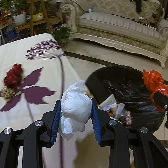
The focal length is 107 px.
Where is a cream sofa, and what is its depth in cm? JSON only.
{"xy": [123, 25], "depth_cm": 119.6}
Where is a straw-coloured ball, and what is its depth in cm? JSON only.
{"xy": [8, 93], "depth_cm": 17.4}
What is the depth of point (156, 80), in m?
0.142
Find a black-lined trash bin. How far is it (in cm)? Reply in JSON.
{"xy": [110, 79], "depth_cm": 39.9}
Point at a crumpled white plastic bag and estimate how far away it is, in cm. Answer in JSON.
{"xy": [76, 107], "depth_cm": 9.0}
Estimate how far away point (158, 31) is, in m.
1.142
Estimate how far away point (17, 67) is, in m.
0.212
